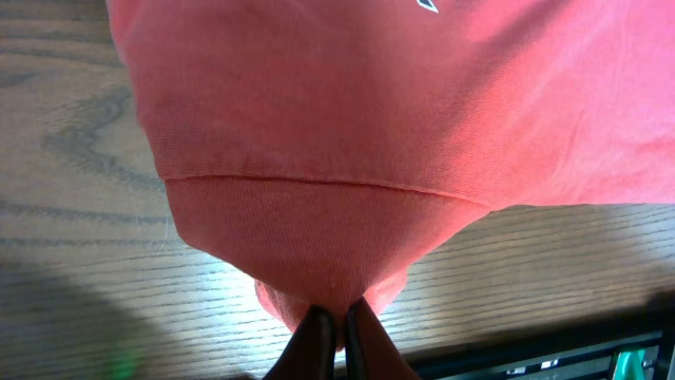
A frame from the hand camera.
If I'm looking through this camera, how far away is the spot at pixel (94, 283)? Estimated at 18.9 cm.
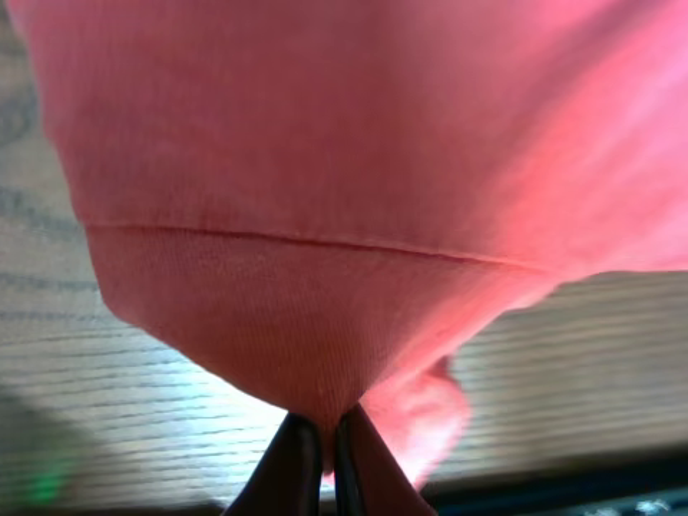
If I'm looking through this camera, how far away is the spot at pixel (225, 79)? Estimated at 14.8 cm.
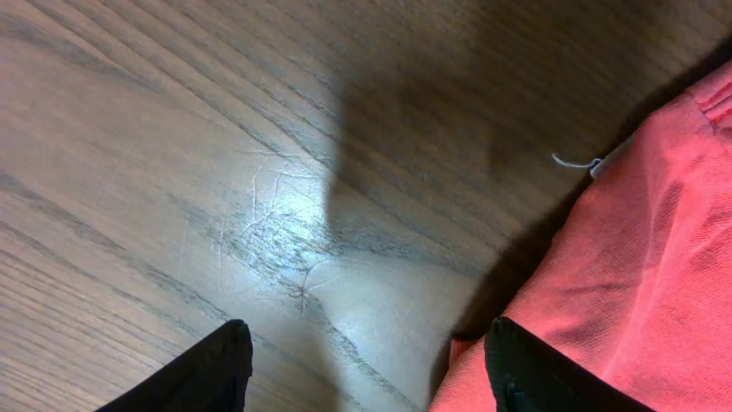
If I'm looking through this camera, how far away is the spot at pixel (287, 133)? Estimated at 13.4 cm.
